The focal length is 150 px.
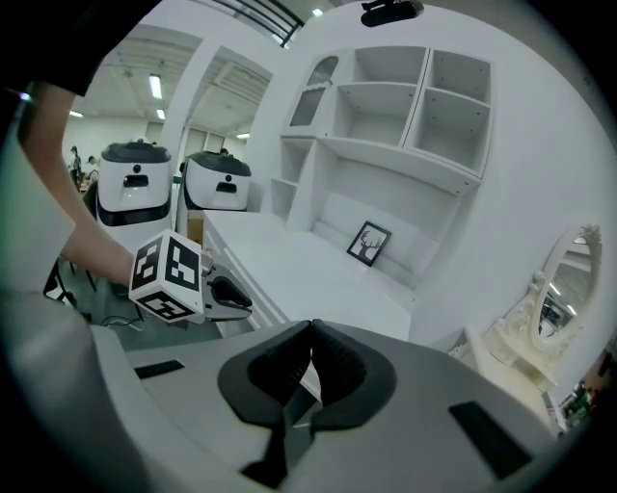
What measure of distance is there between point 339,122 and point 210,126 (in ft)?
16.726

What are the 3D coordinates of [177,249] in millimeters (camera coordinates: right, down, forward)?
(-151, 2, 128)

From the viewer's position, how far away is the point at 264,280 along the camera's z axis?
15.36 inches

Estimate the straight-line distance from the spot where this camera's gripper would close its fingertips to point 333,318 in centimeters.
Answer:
28.3

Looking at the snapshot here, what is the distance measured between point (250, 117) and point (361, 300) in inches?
175.91

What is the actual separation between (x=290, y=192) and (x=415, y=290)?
3.288ft

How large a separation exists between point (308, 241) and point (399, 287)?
1.704 feet

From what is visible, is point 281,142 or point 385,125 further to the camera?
point 281,142

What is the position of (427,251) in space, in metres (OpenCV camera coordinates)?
(0.563, 0.019, 0.611)

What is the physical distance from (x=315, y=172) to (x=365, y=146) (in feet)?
1.022

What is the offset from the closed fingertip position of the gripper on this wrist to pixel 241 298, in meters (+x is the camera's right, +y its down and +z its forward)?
(-0.128, 0.042, 0.144)

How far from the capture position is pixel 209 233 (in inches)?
24.68

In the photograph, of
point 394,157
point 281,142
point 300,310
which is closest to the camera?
point 300,310

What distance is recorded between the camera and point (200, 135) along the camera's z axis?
10.786 feet

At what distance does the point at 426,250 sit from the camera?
2.015 feet

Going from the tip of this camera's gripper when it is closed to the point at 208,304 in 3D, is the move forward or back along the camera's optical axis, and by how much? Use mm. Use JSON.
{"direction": "forward", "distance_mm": 68}

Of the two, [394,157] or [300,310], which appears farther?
[394,157]

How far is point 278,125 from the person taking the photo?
1196 mm

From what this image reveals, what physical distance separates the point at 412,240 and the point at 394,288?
26.1 cm

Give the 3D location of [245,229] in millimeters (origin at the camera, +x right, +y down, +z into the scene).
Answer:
(-318, -86, 643)

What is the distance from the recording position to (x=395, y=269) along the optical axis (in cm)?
69.7

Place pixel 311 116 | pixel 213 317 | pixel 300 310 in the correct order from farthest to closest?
1. pixel 311 116
2. pixel 300 310
3. pixel 213 317

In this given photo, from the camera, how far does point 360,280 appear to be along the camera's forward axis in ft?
1.895

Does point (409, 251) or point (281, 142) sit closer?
point (409, 251)

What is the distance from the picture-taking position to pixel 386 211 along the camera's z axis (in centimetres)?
72.0

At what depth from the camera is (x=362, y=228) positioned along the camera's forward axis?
0.784 metres

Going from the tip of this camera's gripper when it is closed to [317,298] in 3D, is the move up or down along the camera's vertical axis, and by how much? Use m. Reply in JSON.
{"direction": "down", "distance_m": 0.091}
